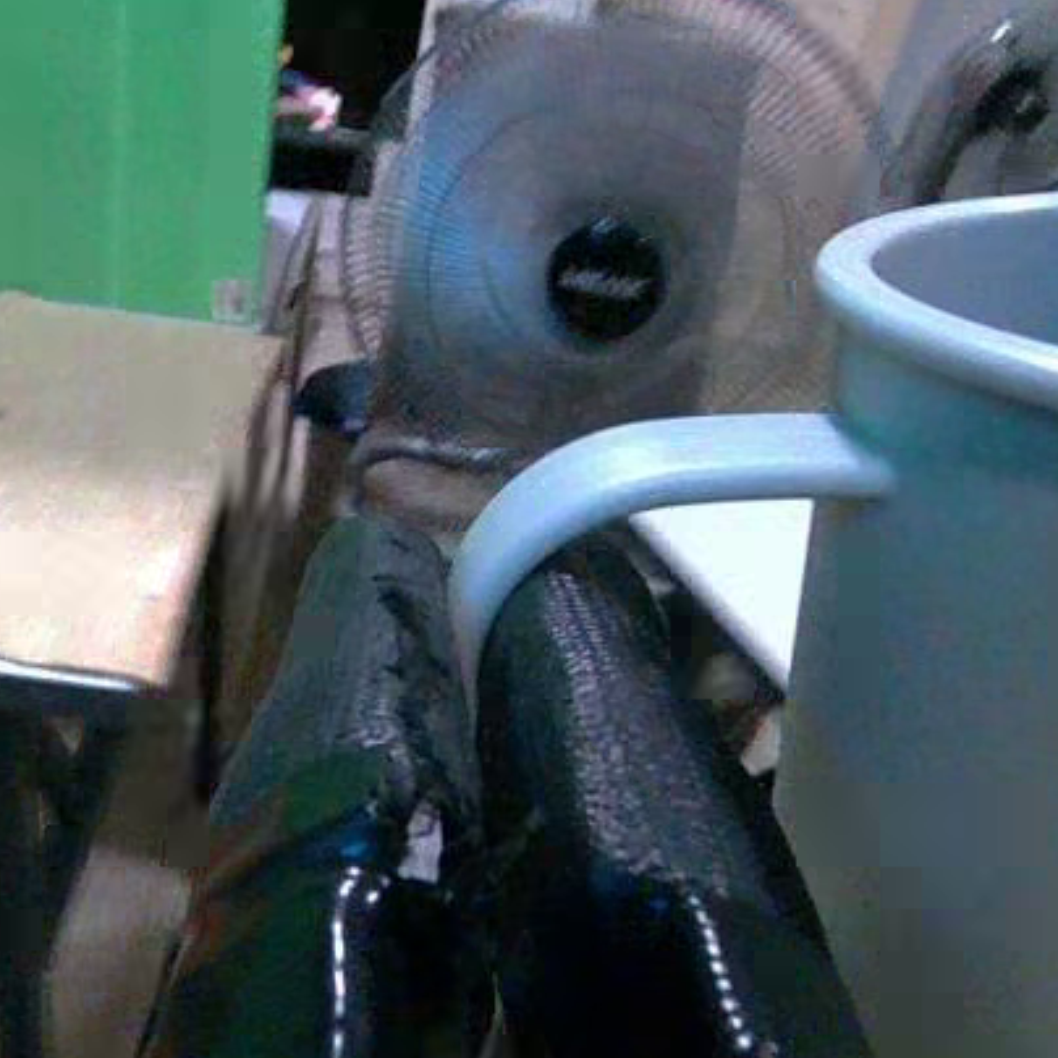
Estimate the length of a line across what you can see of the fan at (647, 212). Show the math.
Physical size ≈ 38.6 cm
Endpoints: (344, 233), (858, 198)
Size in pixels = √((858 − 344)² + (233 − 198)²) = 515 px
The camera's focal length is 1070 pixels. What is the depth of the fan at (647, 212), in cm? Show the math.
Distance = focal length × physical size / size in pixels = 1070 × 38.6 / 515 = 80.2 cm
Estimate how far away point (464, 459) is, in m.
1.025
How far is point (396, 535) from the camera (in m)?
0.084
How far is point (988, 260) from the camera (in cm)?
11.4
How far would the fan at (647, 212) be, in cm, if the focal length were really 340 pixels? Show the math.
Distance = focal length × physical size / size in pixels = 340 × 38.6 / 515 = 25.5 cm
